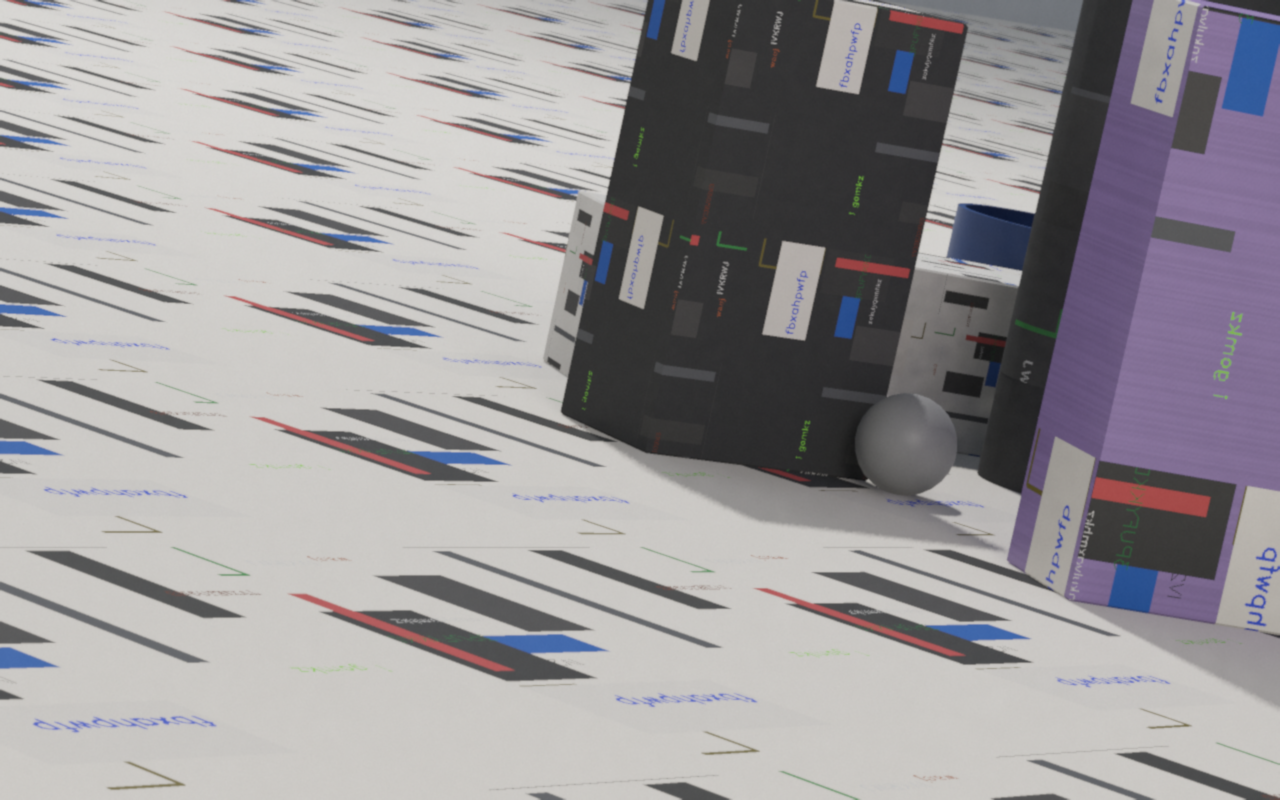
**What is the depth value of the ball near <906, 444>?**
In camera coordinates, the ball near <906, 444> has a depth of 1.66 m.

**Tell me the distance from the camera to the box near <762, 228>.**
From the viewpoint of this photo, the box near <762, 228> is 1.66 m away.

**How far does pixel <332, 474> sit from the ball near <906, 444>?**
The 3D distance between the ball near <906, 444> and pixel <332, 474> comes to 0.27 m.

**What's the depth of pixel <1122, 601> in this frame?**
The camera's distance to pixel <1122, 601> comes out to 1.53 m.

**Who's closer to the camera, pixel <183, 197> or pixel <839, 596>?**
Of pixel <183, 197> and pixel <839, 596>, the camera is closer to pixel <839, 596>.

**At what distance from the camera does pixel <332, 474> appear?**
Pixel <332, 474> is at a depth of 1.46 m.

